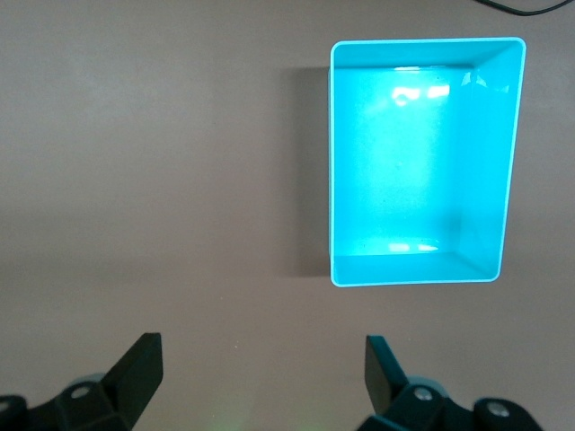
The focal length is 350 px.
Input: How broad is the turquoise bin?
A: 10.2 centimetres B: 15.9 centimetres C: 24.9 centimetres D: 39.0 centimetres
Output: C
